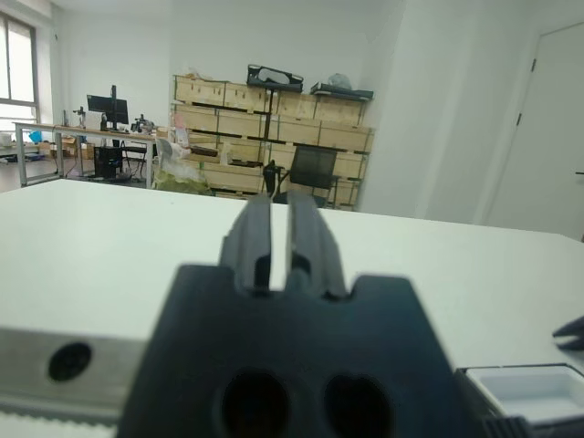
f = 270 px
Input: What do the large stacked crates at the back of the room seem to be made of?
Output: They seem to be made of wood.
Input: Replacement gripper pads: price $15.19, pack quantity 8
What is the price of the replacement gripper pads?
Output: $15.19
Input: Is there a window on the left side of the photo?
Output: Yes, there is.
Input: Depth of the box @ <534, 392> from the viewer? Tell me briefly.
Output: In camera coordinates, the box @ <534, 392> has a depth of 0.2 m.
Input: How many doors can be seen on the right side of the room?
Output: One door
